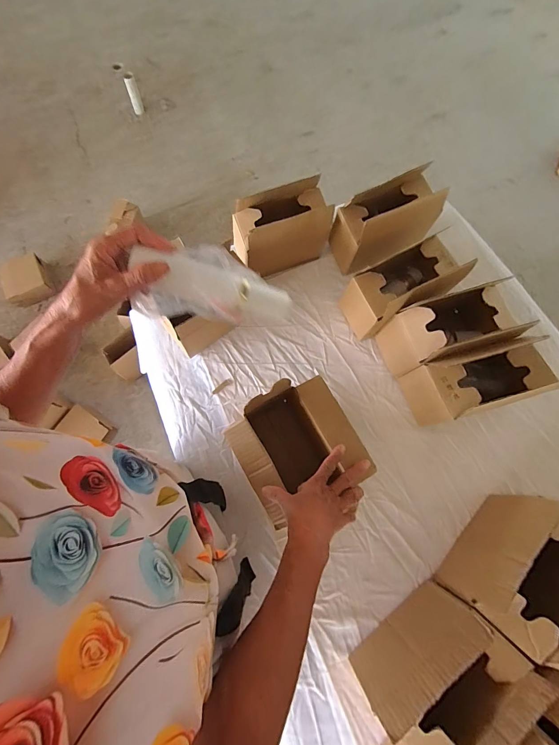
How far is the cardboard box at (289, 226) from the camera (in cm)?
68.6
